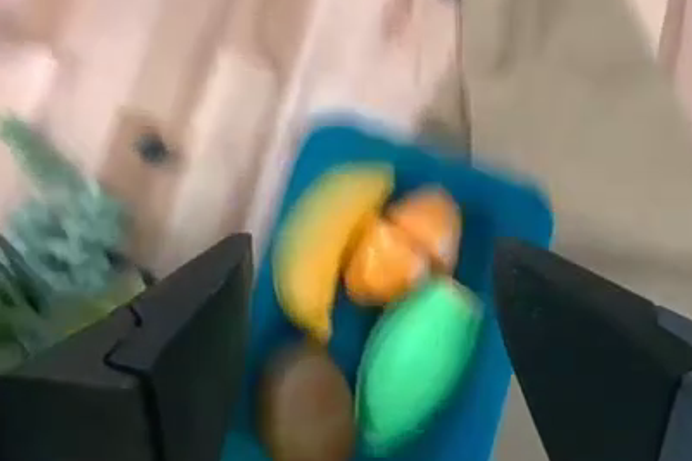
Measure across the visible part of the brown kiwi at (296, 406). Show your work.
Actual size ≈ 4.6 cm
Opposite edges: (256, 406), (351, 406)
Size in pixels = 351 - 256 = 95 px
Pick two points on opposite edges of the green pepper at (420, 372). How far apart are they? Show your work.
Actual size ≈ 4.8 cm
Opposite edges: (366, 345), (454, 389)
Size in pixels = sqrt((454 - 366)^2 + (389 - 345)^2) = 98 px
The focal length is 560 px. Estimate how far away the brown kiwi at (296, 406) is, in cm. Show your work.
Depth = focal length * actual size / size in pixels = 560 * 4.6 / 95 = 27.1 cm
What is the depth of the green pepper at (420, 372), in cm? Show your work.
Depth = focal length * actual size / size in pixels = 560 * 4.8 / 98 = 27.4 cm
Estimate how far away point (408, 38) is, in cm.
34.5
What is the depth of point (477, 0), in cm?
35.2
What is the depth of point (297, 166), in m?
0.268
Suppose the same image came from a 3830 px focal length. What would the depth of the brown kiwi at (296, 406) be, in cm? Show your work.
Depth = focal length * actual size / size in pixels = 3830 * 4.6 / 95 = 185.5 cm
